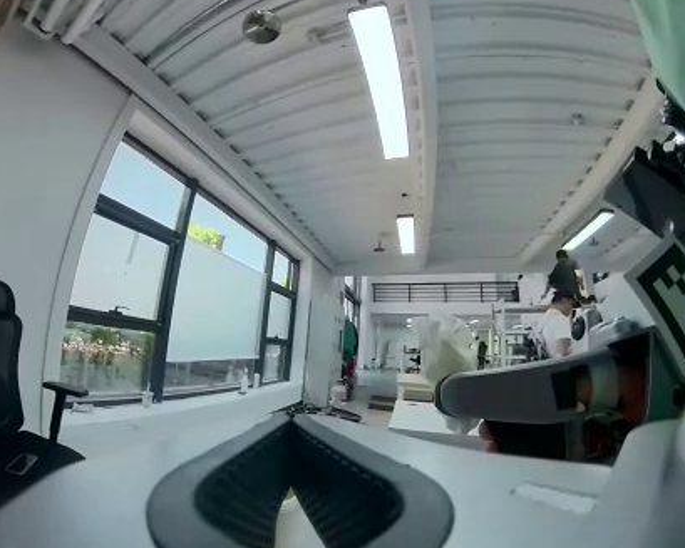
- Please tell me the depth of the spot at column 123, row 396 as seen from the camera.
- 1.36 m.
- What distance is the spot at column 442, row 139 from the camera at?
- 2.21 m.
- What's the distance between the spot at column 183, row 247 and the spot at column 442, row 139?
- 2.60 m.
